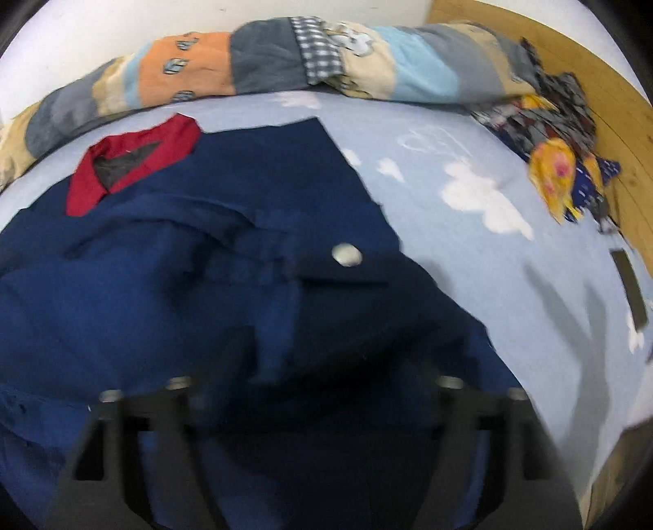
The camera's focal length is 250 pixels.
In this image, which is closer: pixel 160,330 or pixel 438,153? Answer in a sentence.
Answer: The nearer to the camera, of pixel 160,330 and pixel 438,153, is pixel 160,330.
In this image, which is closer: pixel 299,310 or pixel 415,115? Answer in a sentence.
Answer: The nearer to the camera, of pixel 299,310 and pixel 415,115, is pixel 299,310.
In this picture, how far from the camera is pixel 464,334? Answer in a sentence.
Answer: From where the picture was taken, pixel 464,334 is about 12.6 cm away.
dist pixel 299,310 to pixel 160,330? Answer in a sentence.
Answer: In the real scene, pixel 299,310 and pixel 160,330 are separated by 7.5 cm, point to point.
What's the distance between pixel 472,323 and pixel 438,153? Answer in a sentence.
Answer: A string stretched from pixel 472,323 to pixel 438,153 would measure 23.6 cm.
